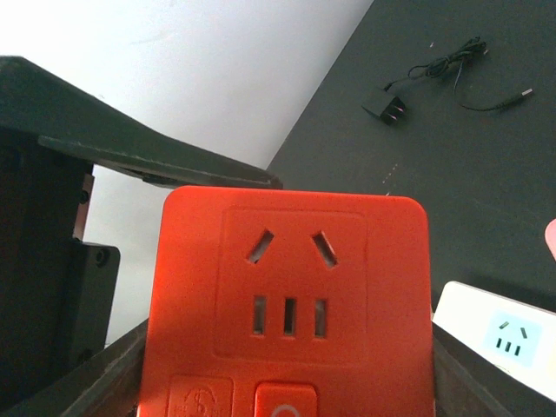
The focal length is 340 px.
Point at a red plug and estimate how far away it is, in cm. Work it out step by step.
Pixel: (290, 307)
Opposite edges: (152, 301), (429, 301)
Size in pixels = 429 − 152 = 277 px
True size ≈ 5.7 cm
Distance from the camera = focal length × true size ÷ size in pixels = 340 × 5.7 ÷ 277 = 7.0 cm
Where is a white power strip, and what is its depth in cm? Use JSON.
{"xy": [512, 334], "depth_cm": 25.7}
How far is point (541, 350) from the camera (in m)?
0.242
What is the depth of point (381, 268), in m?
0.070
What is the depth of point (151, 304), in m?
0.071
